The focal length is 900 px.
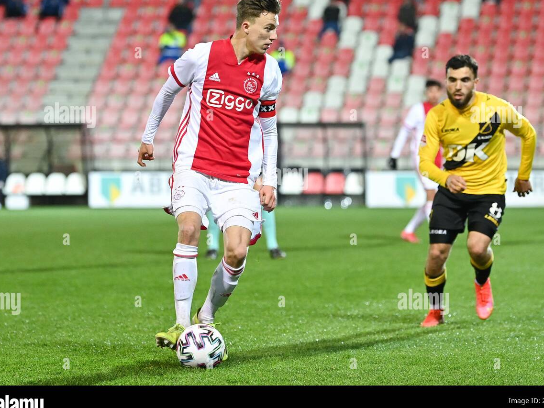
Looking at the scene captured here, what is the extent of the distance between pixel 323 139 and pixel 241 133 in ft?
57.4

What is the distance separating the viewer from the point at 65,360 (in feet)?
16.2

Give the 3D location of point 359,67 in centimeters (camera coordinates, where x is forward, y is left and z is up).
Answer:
(2477, -239, 374)

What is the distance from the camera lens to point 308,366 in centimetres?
476

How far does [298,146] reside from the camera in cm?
2269

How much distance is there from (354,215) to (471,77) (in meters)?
12.6

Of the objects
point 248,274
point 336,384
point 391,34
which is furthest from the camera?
point 391,34

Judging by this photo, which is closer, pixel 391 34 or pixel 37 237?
pixel 37 237

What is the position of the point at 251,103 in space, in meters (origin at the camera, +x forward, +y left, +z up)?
(5.17, 0.11, 0.58)

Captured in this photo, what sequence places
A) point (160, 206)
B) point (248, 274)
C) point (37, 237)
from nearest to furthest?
point (248, 274)
point (37, 237)
point (160, 206)

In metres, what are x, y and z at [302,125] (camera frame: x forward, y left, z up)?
(22.39, -0.76, 1.96)

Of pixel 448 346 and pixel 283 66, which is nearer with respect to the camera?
pixel 448 346

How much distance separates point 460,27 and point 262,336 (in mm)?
20808

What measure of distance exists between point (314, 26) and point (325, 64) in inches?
73.6

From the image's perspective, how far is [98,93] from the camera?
83.5ft

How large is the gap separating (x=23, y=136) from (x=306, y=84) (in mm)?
7571

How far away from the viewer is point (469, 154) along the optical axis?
610 cm

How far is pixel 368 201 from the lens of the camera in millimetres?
21319

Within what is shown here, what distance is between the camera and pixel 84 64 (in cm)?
2656

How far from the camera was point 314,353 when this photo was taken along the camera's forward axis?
202 inches

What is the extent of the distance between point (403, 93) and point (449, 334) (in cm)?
1861

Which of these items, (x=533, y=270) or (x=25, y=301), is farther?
(x=533, y=270)

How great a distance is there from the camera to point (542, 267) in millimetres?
9487
